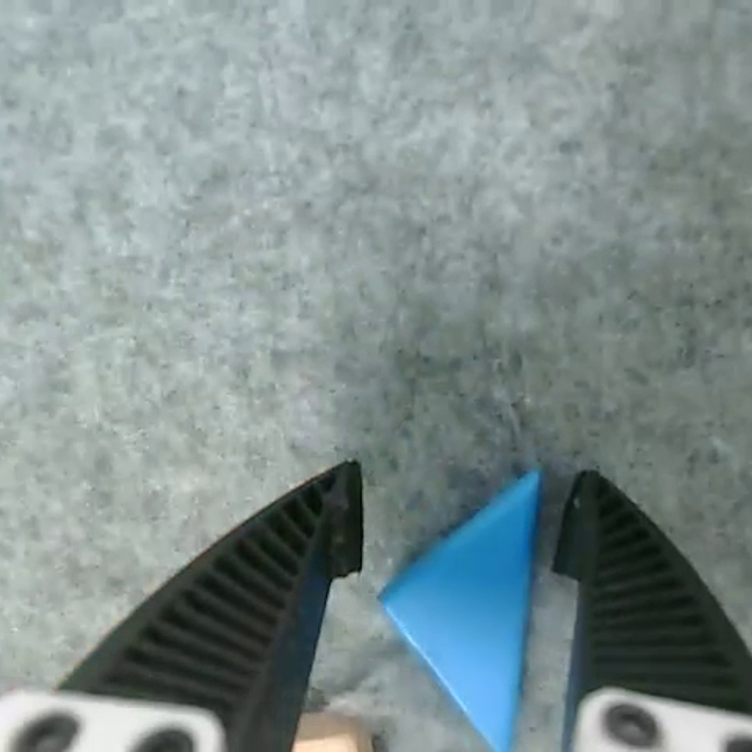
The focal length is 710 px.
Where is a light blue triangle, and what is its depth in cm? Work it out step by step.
Position in the image: (470, 619)
Edge pixels: (381, 599), (530, 612)
Size in the image = √((530 − 381)² + (612 − 599)²) = 150 px
Physical size ≈ 2.5 cm
Distance from the camera = focal length × physical size / size in the image = 710 × 2.5 / 150 = 11.8 cm
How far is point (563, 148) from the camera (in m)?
0.120
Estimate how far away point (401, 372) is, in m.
0.128
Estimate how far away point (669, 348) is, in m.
0.120
